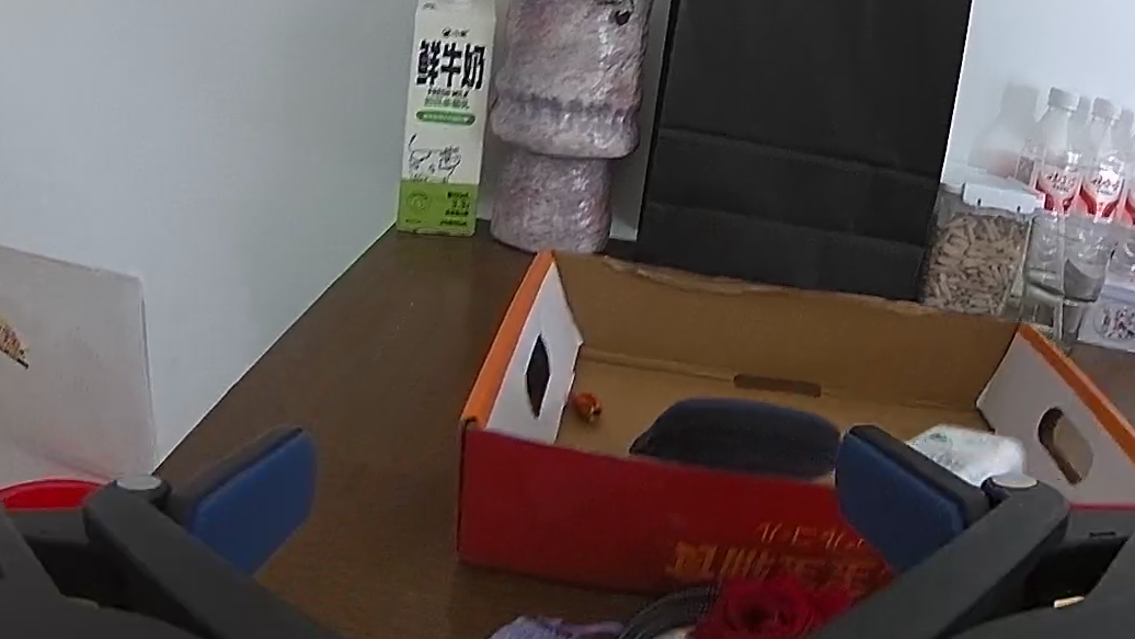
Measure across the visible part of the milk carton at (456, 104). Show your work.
Physical span ≈ 7.0 cm
Endpoints: (408, 100), (486, 108)
Apparent span = √((486 − 408)² + (108 − 100)²) = 78 px
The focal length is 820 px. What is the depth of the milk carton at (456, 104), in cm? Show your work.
Depth = focal length × physical span / apparent span = 820 × 7.0 / 78 = 73.6 cm
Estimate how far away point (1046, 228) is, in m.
0.675
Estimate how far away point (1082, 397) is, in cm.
39.8
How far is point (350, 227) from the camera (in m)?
0.853
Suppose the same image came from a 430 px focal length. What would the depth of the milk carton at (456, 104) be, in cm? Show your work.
Depth = focal length × physical span / apparent span = 430 × 7.0 / 78 = 38.6 cm
